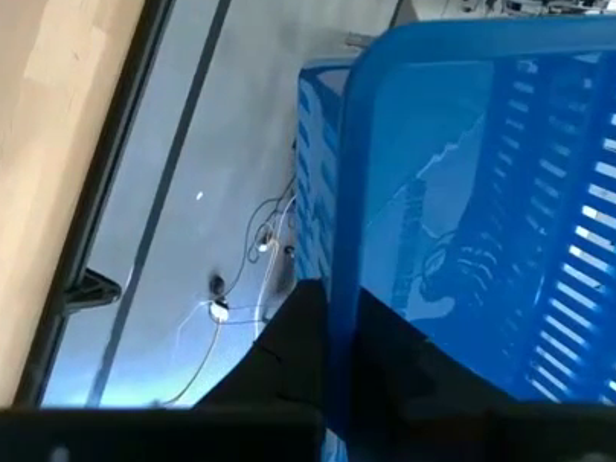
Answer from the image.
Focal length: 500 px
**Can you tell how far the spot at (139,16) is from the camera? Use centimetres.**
I'd say 46.7cm.

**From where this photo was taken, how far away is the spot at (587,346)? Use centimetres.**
Estimated at 18.1cm.

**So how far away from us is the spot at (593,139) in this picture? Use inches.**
The depth is 6.8in.

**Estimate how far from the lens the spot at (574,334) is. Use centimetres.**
Depth: 18.5cm.

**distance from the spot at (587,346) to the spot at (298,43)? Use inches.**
About 94.1in apart.

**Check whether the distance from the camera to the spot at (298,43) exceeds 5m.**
no

